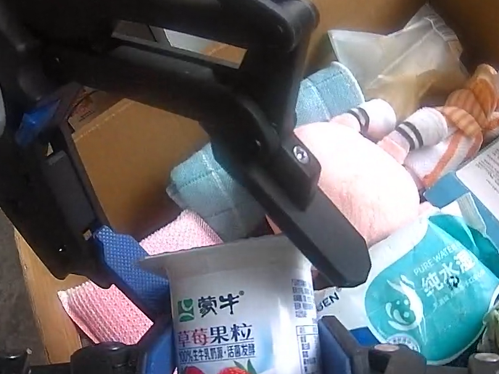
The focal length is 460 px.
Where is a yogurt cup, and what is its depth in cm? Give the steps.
Location: (244, 319)
Edges: (176, 358), (317, 333)
Apparent size = √((317 - 176)² + (358 - 333)²) = 143 px
Actual size ≈ 4.2 cm
Distance = focal length × actual size / apparent size = 460 × 4.2 / 143 = 13.5 cm
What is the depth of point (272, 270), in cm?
13.1
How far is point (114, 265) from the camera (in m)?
0.18
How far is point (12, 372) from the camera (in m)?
0.09
